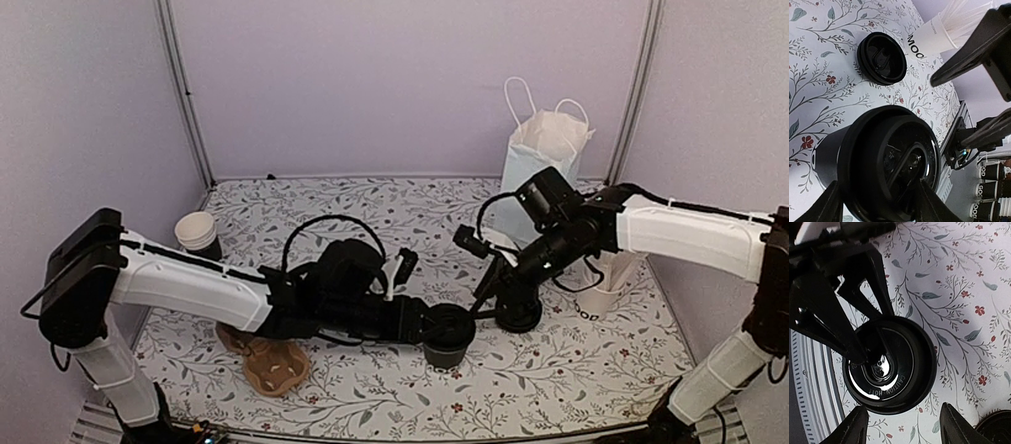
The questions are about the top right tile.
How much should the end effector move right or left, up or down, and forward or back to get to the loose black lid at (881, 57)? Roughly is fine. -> Roughly 5 mm to the right, 54 mm up and 204 mm forward.
